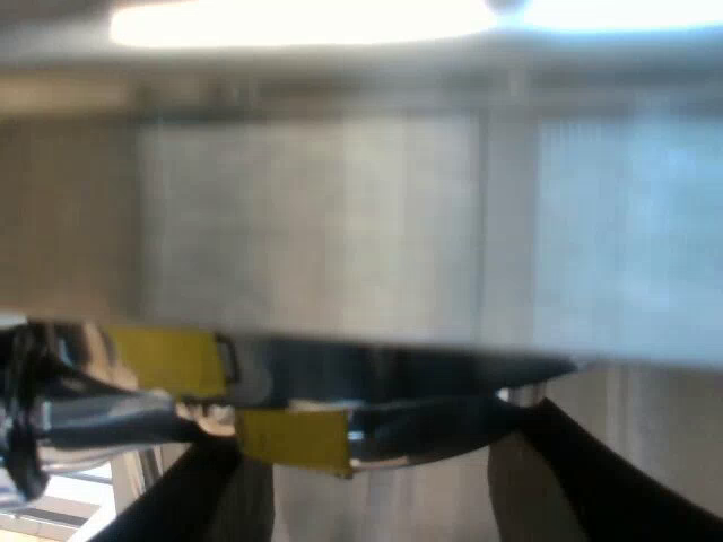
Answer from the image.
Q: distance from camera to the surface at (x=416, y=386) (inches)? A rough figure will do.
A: 4 in
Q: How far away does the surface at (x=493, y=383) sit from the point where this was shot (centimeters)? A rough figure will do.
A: 9 cm
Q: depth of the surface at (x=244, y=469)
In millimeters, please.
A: 94 mm
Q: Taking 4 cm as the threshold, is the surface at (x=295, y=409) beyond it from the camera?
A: Yes
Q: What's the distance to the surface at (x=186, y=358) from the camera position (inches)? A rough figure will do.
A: 3 in
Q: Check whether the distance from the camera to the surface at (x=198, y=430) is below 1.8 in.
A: No
